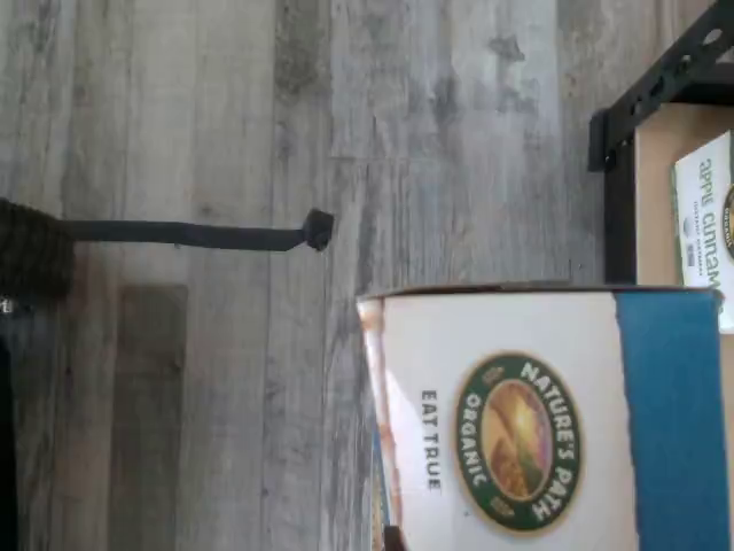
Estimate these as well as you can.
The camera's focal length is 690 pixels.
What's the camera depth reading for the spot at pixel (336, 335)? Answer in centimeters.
56.8 centimetres from the camera.

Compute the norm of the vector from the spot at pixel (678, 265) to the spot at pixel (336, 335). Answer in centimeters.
That's roughly 26.5 centimetres.

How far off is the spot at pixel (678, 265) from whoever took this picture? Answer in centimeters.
That's 49.8 centimetres.

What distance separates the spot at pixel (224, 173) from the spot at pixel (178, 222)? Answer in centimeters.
My estimate is 5.6 centimetres.

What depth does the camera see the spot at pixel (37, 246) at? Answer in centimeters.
I'd estimate 44.3 centimetres.

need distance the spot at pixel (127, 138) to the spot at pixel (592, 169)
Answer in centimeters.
I'd say 39.5 centimetres.

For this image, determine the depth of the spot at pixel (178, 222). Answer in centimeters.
Maybe 58.0 centimetres.

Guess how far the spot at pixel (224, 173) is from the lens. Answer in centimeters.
About 58.7 centimetres from the camera.

